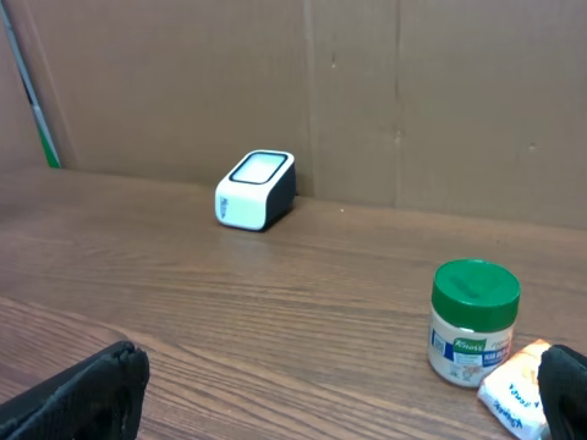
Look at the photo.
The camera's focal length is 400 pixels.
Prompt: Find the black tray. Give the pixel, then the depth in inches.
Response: I don't see a black tray.

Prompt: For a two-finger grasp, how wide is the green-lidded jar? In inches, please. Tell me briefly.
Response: The span of the green-lidded jar from edge to edge is 2.3 inches.

